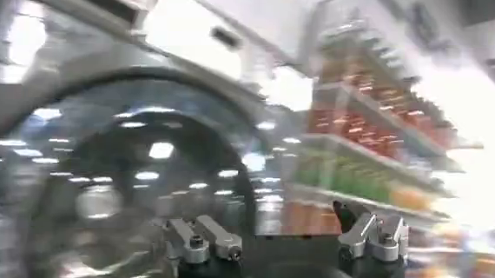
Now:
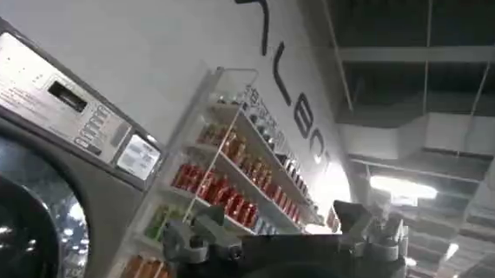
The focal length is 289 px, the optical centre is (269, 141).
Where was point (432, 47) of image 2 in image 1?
out of view
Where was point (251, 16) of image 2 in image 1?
out of view
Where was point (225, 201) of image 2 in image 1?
[359, 137]
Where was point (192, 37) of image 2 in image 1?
out of view
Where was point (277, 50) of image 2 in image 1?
out of view
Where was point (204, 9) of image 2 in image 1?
out of view
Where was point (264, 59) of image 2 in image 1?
out of view
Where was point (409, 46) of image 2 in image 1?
out of view
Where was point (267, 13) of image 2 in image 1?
out of view
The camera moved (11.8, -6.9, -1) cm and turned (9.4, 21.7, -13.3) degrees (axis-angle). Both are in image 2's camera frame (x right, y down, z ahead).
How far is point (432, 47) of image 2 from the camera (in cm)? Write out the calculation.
In image 1: out of view, so can't triangulate
Depth ~ 356.6 cm
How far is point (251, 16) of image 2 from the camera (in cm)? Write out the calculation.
In image 1: out of view, so can't triangulate
Depth ~ 248.1 cm
